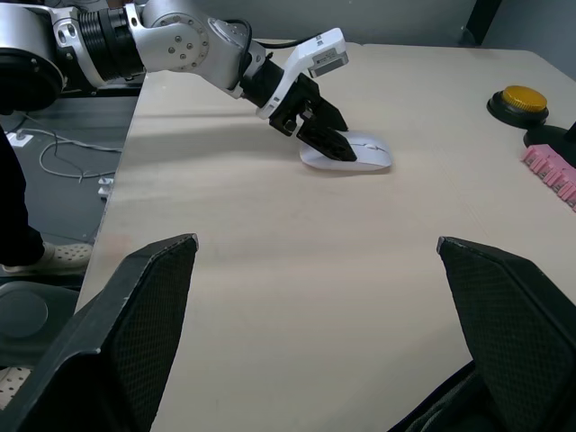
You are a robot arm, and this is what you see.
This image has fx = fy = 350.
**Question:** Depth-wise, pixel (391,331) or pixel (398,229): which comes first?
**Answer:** Pixel (391,331).

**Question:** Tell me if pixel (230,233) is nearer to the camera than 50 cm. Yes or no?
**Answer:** Yes.

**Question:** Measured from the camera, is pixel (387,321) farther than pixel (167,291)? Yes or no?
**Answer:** Yes.

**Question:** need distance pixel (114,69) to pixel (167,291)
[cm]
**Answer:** Approximately 29.4 cm.

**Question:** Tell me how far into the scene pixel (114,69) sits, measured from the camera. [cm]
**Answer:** Approximately 30.6 cm.

